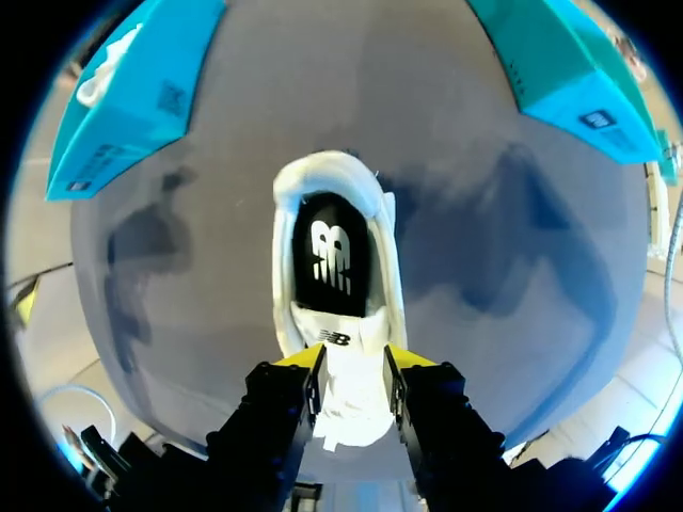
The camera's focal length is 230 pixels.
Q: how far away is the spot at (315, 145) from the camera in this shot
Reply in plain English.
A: Estimated at 19.0 centimetres.
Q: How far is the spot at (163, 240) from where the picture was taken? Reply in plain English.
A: The spot at (163, 240) sits about 20.7 centimetres away.
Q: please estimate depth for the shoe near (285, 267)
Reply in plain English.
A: Looks like 13.2 centimetres.
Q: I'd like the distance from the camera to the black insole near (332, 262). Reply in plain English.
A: The black insole near (332, 262) sits about 17.2 centimetres away.
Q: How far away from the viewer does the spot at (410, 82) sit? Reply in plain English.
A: Depth: 17.5 centimetres.
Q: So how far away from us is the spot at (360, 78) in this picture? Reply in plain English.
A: I'd estimate 17.4 centimetres.
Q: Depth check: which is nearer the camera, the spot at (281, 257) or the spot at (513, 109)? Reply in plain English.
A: The spot at (281, 257) sits closer.
